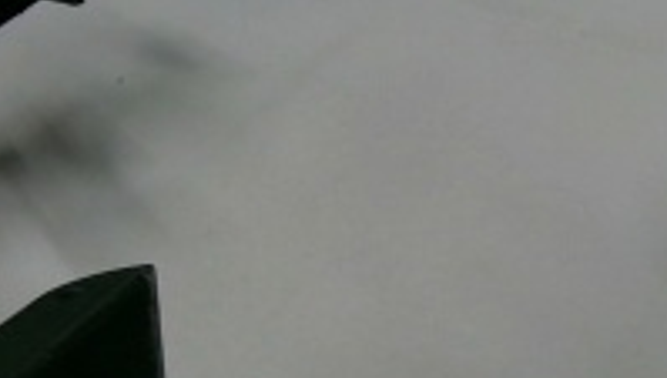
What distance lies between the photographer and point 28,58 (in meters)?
0.506

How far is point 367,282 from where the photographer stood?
249 mm

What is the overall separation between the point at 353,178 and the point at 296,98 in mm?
70

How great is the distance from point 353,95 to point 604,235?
0.143m

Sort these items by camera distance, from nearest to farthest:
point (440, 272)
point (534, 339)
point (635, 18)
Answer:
point (534, 339) → point (440, 272) → point (635, 18)

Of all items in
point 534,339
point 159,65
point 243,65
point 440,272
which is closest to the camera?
point 534,339

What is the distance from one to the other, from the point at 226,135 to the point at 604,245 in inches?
7.54

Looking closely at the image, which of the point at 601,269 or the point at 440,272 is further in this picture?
the point at 440,272

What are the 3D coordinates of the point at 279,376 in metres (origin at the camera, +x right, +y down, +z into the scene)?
(-0.017, 0.061, 0.239)

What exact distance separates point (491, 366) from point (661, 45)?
0.142m

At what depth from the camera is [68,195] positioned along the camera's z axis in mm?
370

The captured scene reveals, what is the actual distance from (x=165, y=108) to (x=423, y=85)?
14.6cm

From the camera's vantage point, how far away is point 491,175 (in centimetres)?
25.6

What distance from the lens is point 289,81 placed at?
35.5 centimetres

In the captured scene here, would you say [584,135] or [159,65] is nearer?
[584,135]

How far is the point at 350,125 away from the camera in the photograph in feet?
1.024

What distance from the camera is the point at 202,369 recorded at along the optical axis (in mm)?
257

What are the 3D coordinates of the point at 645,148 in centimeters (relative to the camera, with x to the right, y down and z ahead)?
(10.4, -1.4, 23.2)

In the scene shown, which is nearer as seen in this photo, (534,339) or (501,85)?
(534,339)

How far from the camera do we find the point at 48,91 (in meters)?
0.458

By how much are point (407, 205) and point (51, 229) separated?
0.596 ft

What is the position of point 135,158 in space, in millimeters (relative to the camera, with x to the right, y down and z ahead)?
(-93, -14, 368)

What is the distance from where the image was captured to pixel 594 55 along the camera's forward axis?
274 millimetres
